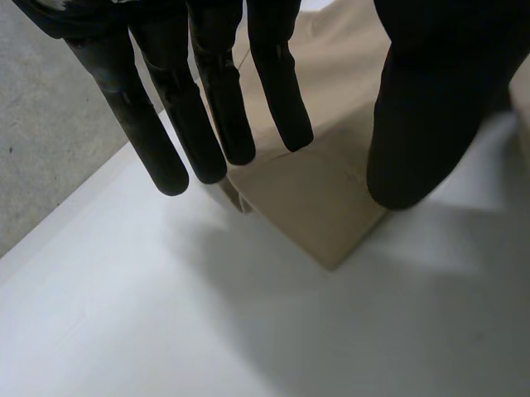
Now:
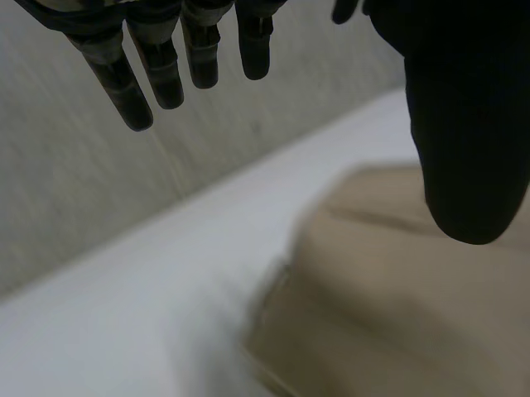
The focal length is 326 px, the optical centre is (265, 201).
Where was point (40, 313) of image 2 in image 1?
[32, 255]
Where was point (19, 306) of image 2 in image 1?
[6, 262]
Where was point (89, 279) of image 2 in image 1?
[76, 208]
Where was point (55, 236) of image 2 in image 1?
[18, 180]
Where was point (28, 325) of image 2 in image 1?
[23, 268]
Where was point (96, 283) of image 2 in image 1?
[85, 207]
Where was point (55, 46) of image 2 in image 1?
out of view
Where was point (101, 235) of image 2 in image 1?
[73, 169]
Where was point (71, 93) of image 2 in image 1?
out of view
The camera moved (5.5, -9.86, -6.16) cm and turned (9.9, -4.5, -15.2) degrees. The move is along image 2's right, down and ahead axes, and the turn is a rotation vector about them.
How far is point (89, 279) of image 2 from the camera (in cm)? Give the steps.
Same point in image 1: (76, 208)
Lens distortion: small
Without the rotation = (76, 208) rotated by (-9.9, 4.5, 15.2) degrees = (105, 218)
Disparity in y = 218 − 279 = -61 px
Pixels from centre = 218 − 201 = 17 px
Depth = (focal length × move down − pixels from centre × move ahead) ÷ disparity = (326 × (-9.86) − 17 × (-6.16)) ÷ (-61) = (-3214.36 − (-104.72)) ÷ (-61) = -3109.64 ÷ (-61) = 51.0 cm
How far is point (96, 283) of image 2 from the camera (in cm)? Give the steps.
Same point in image 1: (85, 207)
Lens distortion: small
Without the rotation = (85, 207) rotated by (-9.9, 4.5, 15.2) degrees = (113, 219)
Disparity in y = 219 − 283 = -64 px
Pixels from centre = 219 − 201 = 18 px
Depth = (focal length × move down − pixels from centre × move ahead) ÷ disparity = (326 × (-9.86) − 18 × (-6.16)) ÷ (-64) = (-3214.36 − (-110.88)) ÷ (-64) = -3103.48 ÷ (-64) = 48.5 cm
